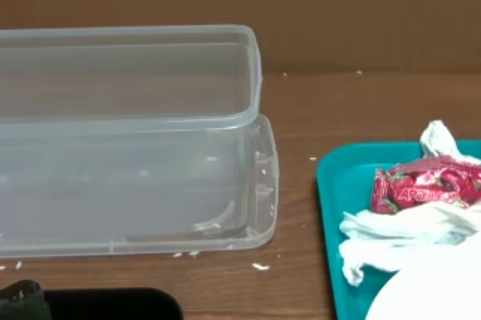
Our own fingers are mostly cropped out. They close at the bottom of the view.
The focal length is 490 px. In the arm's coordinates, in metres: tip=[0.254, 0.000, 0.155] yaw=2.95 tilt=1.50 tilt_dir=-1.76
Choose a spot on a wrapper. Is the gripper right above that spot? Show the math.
Wrapper: pixel (457, 189)
Going straight down, the gripper lands: below the picture
Error right in the picture: about 0.127 m
Error up in the picture: about 0.213 m
Picture right, in the arm's axes = (cos(yaw), sin(yaw)) = (cos(2.95), sin(2.95)) = (-0.982, 0.190)
Picture up, in the arm's axes = (-sin(yaw), cos(yaw)) = (-0.190, -0.982)
Move = error right * picture right + error up * picture up = 0.127 * (-0.982, 0.190) + 0.213 * (-0.190, -0.982) = (-0.165, -0.185) m
New position = tip + move = (0.254, 0.000) + (-0.165, -0.185) = (0.089, -0.185) m
Length of the move = sqrt((-0.165)^2 + (-0.185)^2) = 0.248 m
Lined up (within 0.02 m)? 0.248 >= 0.02, so no
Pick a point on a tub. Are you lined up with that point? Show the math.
Tub: pixel (42, 136)
Going straight down, the gripper lands: below the picture
Error right in the picture: about -0.146 m
Error up in the picture: about 0.192 m
Picture right, in the arm's axes = (cos(yaw), sin(yaw)) = (cos(2.95), sin(2.95)) = (-0.982, 0.190)
Picture up, in the arm's axes = (-sin(yaw), cos(yaw)) = (-0.190, -0.982)
Move = error right * picture right + error up * picture up = -0.146 * (-0.982, 0.190) + 0.192 * (-0.190, -0.982) = (0.107, -0.216) m
New position = tip + move = (0.254, 0.000) + (0.107, -0.216) = (0.361, -0.216) m
Length of the move = sqrt(0.107^2 + (-0.216)^2) = 0.241 m
Lined up (within 0.02 m)? 0.241 >= 0.02, so no
